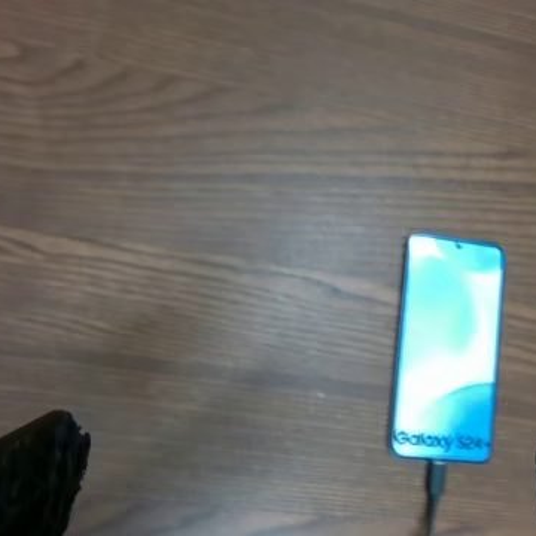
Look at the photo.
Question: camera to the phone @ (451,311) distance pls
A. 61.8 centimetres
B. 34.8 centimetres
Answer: B.

